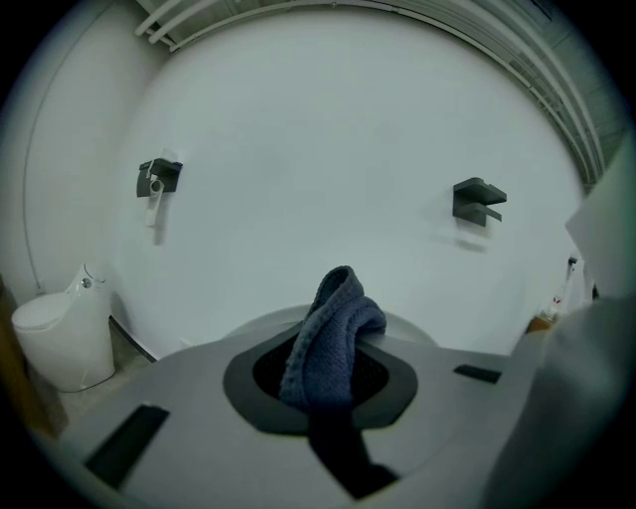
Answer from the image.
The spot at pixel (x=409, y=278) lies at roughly 379 mm from the camera.
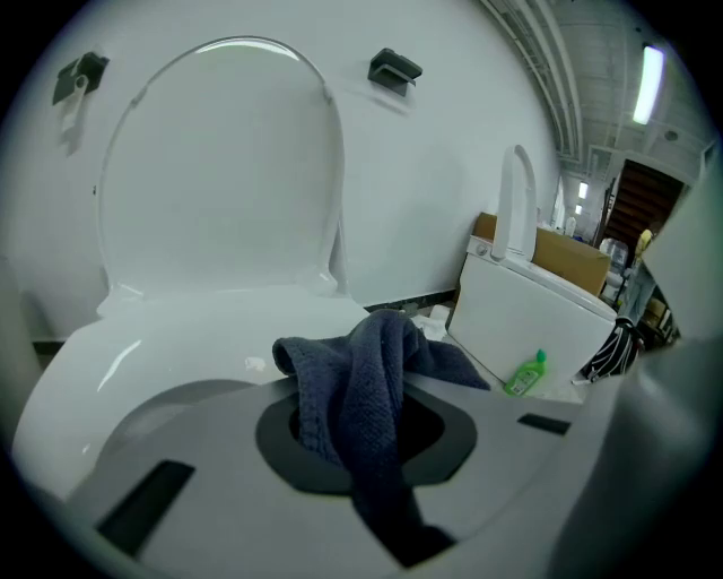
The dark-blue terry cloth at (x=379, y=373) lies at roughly 74 mm from the camera.
